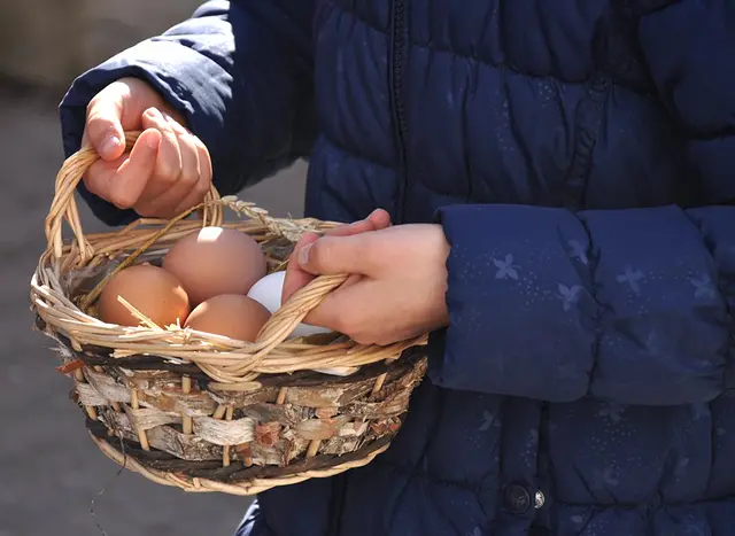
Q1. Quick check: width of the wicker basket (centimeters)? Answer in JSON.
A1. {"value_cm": 18.3}

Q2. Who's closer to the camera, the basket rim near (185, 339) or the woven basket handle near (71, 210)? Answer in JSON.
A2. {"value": "basket rim"}

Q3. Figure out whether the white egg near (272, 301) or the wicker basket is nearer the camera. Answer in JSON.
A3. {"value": "wicker basket"}

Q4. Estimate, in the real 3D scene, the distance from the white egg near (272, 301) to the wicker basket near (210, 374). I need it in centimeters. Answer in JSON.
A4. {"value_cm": 13.7}

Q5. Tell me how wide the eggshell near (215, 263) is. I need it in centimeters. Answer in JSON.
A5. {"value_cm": 3.7}

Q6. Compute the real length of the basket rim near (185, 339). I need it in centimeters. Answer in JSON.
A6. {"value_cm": 18.0}

